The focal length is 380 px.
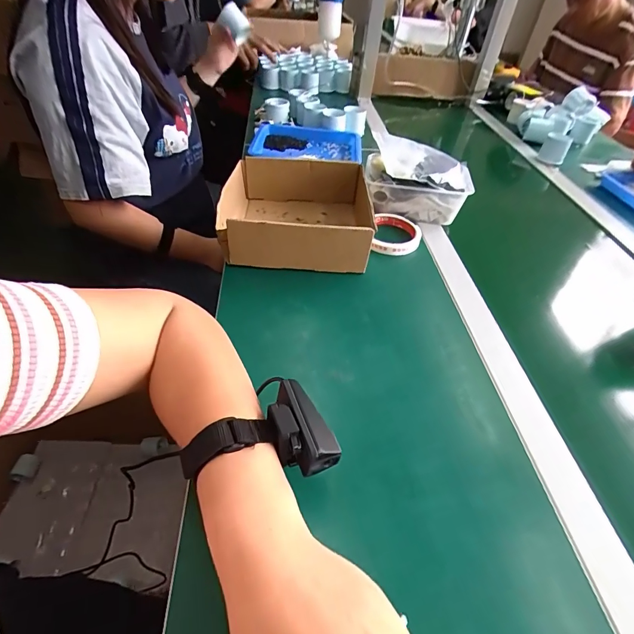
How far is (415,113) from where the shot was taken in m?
1.14

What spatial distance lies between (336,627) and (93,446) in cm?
105.1

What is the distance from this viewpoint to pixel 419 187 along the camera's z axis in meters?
0.57

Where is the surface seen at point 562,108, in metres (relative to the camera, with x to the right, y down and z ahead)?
(0.641, -0.544, 0.981)

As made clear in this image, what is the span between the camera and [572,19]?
55.69 inches

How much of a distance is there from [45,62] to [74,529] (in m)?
0.97

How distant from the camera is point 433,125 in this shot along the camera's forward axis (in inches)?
48.06

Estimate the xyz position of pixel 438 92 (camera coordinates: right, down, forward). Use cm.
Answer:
(36.3, -67.1, 112.3)

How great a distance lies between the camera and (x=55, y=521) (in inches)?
36.00

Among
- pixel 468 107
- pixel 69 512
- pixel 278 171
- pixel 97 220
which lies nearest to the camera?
pixel 278 171

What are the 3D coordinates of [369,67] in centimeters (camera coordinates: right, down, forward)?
(14.5, -69.1, 104.3)

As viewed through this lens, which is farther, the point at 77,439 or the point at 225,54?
the point at 77,439

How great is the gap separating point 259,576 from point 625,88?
6.258 feet

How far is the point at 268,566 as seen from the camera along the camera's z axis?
0.21m

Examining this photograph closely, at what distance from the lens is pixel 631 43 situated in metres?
1.31

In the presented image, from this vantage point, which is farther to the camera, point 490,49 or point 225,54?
point 490,49

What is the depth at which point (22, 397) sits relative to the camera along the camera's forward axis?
0.22 m

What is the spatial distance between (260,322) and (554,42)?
192.0 cm

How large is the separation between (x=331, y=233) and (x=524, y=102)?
88.8 cm

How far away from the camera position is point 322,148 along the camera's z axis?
0.81 m

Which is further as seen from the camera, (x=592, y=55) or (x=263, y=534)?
(x=592, y=55)

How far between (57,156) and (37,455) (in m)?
0.79

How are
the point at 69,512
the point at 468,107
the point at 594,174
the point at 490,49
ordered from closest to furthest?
the point at 594,174
the point at 69,512
the point at 490,49
the point at 468,107
